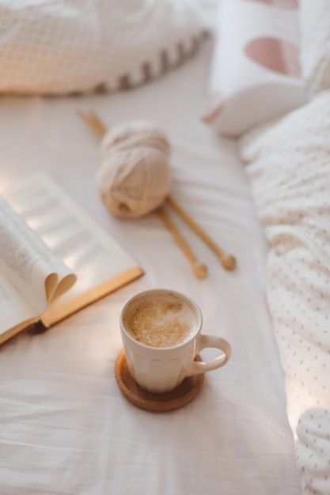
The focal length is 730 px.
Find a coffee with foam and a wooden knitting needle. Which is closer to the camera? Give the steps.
Coffee with foam: at (161, 321), depth ≈ 73.7 cm
Wooden knitting needle: at (160, 212), depth ≈ 95.3 cm
Depths: 73.7 < 95.3
Closer to the camera: coffee with foam
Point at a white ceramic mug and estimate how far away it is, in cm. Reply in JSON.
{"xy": [171, 356], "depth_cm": 70.5}
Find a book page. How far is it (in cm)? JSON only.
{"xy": [73, 238], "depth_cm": 90.3}
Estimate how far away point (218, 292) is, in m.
0.864
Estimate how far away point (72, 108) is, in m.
1.106
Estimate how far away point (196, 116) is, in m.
1.105
